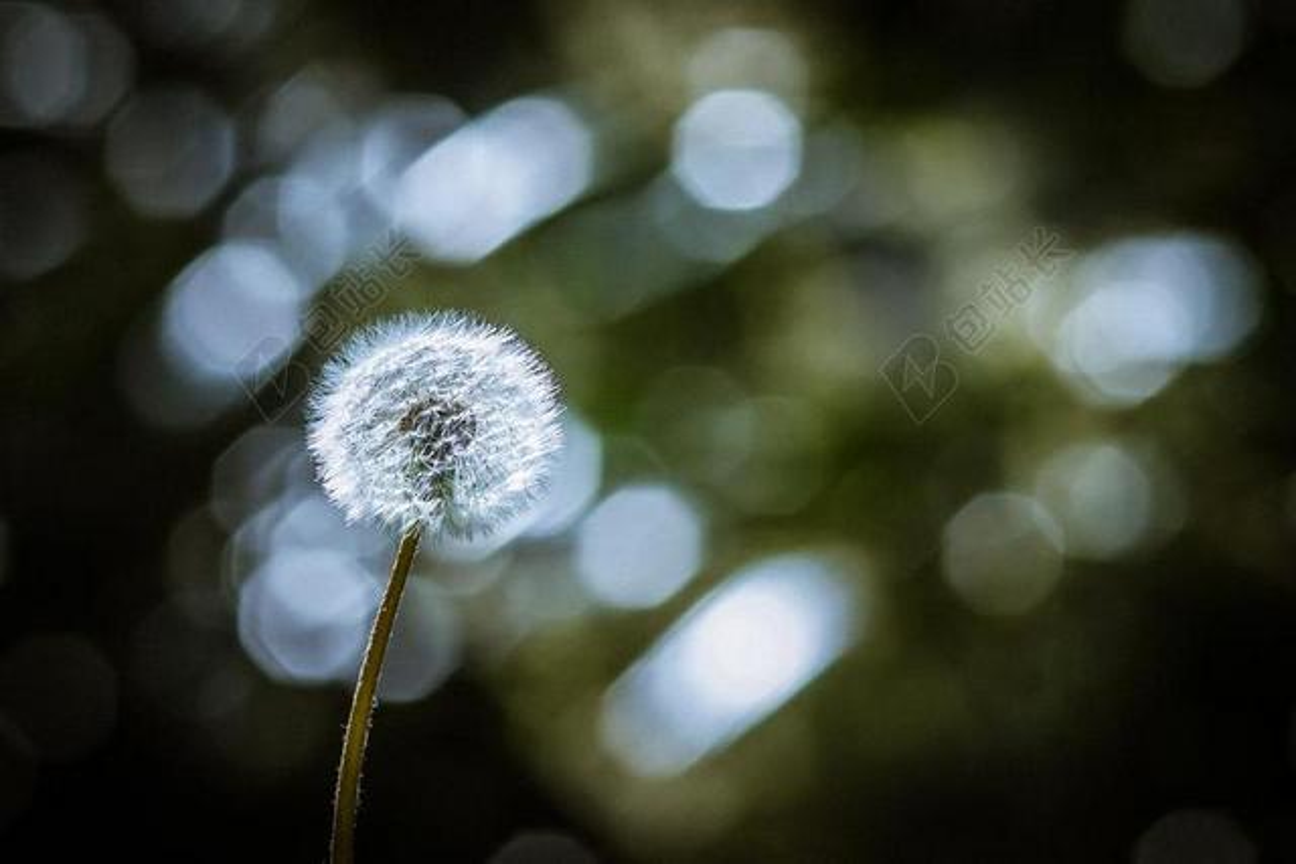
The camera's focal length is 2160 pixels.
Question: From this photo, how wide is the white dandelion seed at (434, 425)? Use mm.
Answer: Around 45 millimeters, I'd say.

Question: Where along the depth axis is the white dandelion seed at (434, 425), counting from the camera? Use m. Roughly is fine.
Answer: 0.39 meters, roughly.

